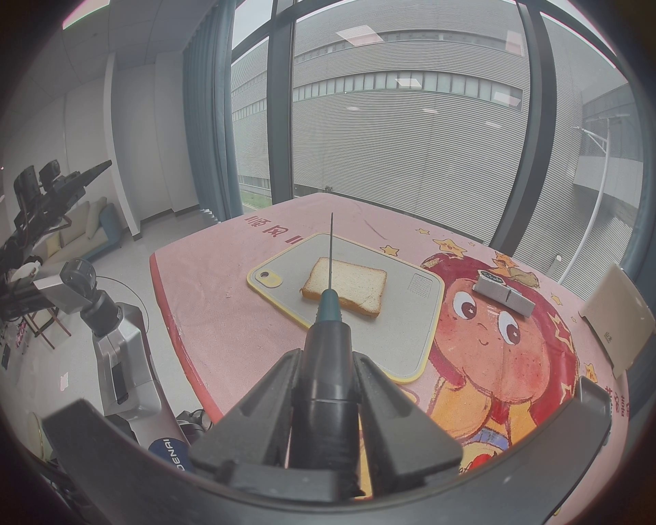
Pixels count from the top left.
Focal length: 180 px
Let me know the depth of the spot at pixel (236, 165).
In this image, the depth of the spot at pixel (236, 165) is roughly 59.3 inches.
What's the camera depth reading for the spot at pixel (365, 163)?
The spot at pixel (365, 163) sits 36.7 inches from the camera.
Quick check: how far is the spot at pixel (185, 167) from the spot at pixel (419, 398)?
Taking depth into account, the spot at pixel (185, 167) and the spot at pixel (419, 398) are 142.3 inches apart.
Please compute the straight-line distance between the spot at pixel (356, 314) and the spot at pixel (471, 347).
The estimated distance from the spot at pixel (471, 347) to the spot at pixel (356, 314) is 5.9 inches.
